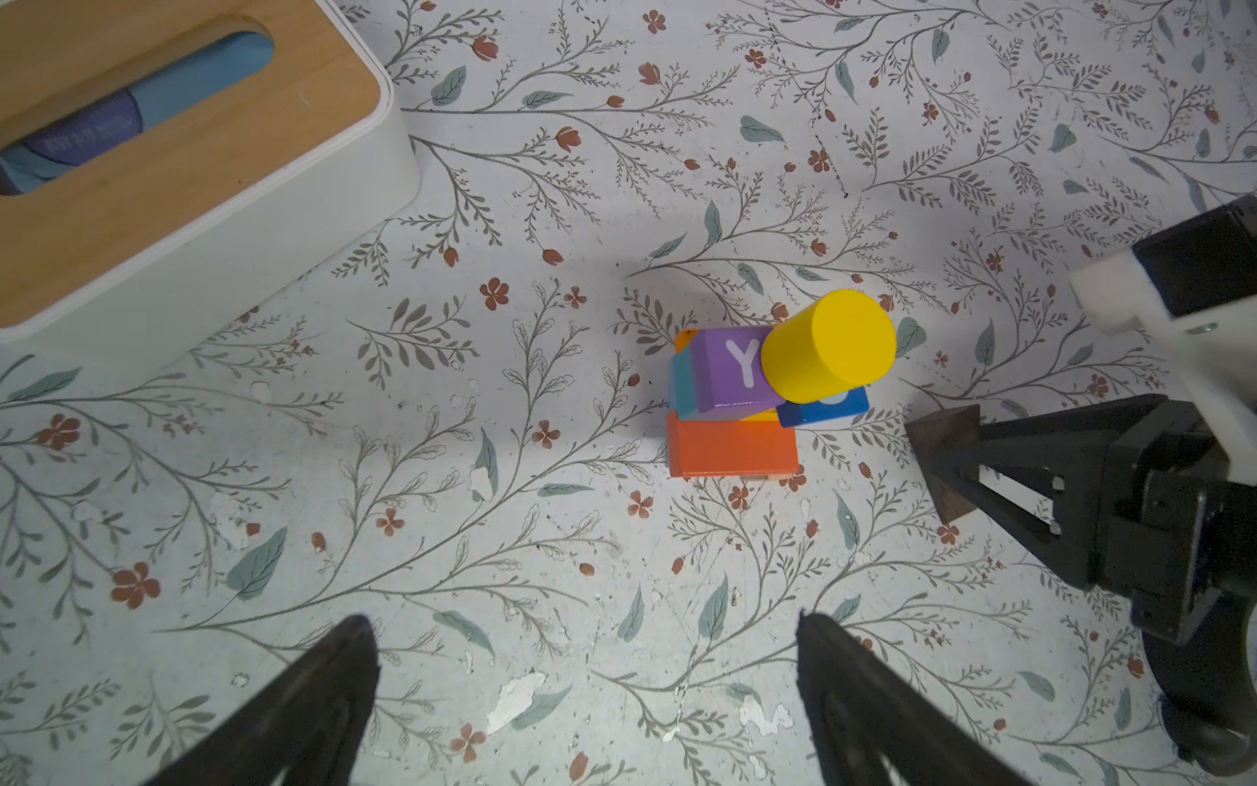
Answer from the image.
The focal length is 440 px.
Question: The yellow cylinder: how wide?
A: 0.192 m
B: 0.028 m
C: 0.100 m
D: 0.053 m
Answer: B

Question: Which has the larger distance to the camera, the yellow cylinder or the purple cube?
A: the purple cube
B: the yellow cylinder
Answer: A

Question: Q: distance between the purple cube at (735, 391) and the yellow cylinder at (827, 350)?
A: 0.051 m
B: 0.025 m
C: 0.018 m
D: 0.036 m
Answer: D

